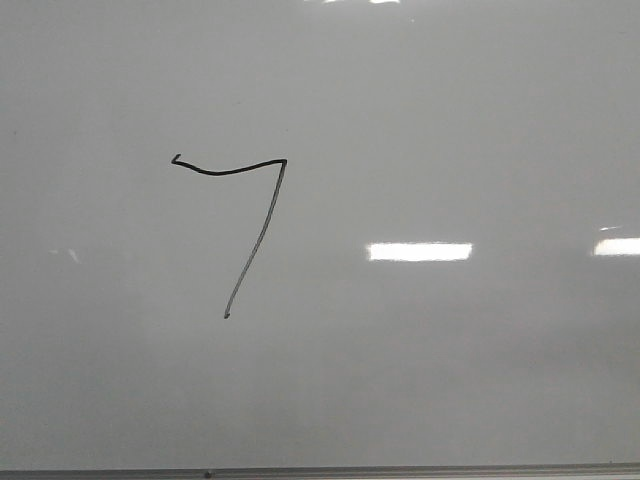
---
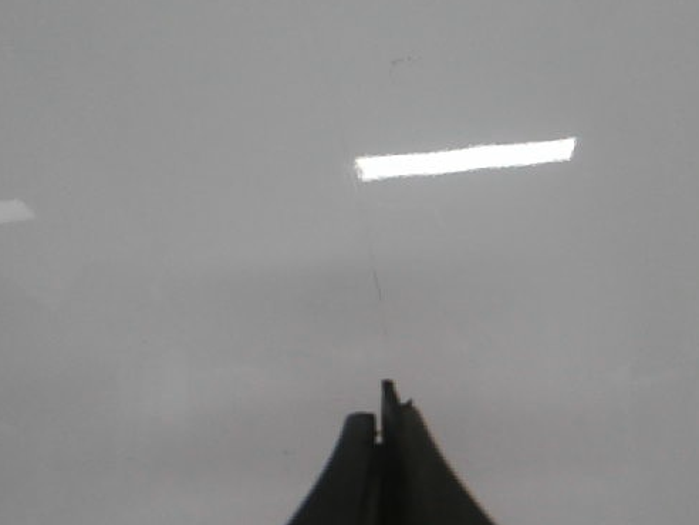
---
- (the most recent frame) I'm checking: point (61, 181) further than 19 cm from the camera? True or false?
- True
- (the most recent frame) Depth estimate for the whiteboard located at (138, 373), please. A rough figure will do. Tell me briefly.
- 32 cm from the camera.
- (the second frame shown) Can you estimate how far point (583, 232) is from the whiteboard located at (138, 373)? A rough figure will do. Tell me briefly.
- Estimated: 20 cm.
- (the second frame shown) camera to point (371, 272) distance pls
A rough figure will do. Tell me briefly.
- Somewhere near 30 cm.
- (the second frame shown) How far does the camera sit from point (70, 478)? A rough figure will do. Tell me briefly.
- It's roughly 32 cm from the lens.
